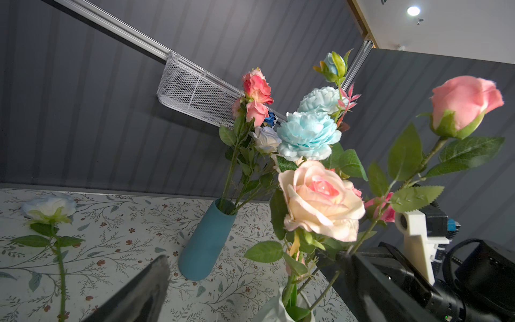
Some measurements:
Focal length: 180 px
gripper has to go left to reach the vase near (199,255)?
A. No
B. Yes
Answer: B. Yes
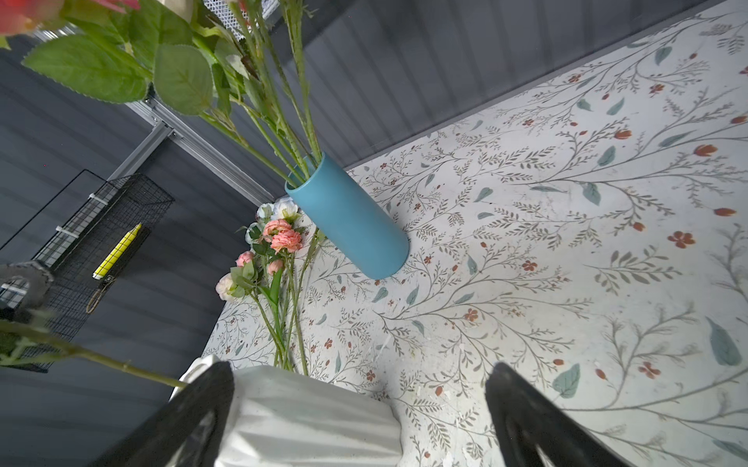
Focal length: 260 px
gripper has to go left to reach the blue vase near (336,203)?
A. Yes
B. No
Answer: A. Yes
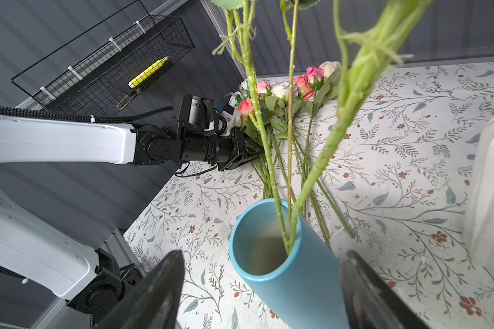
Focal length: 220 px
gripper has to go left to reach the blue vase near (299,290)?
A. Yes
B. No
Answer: B. No
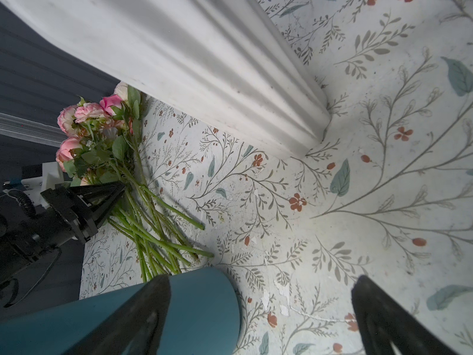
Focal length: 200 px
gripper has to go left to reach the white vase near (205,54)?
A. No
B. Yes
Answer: B. Yes
